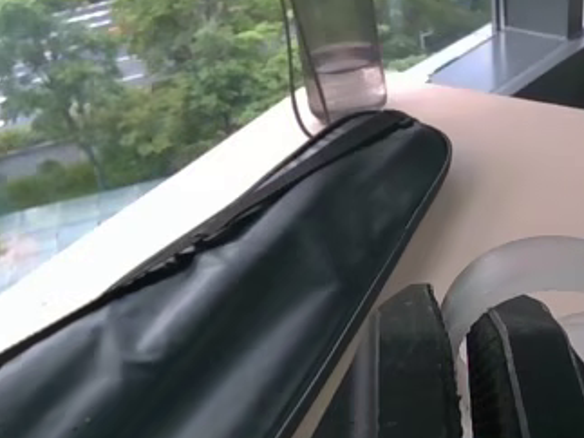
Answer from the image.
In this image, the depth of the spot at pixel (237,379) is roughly 13.6 in.
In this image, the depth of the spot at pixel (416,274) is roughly 16.3 in.
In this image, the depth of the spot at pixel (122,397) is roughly 13.4 in.
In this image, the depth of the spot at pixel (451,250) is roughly 16.8 in.
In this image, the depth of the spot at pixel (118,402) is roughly 13.3 in.
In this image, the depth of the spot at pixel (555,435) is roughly 2.5 in.
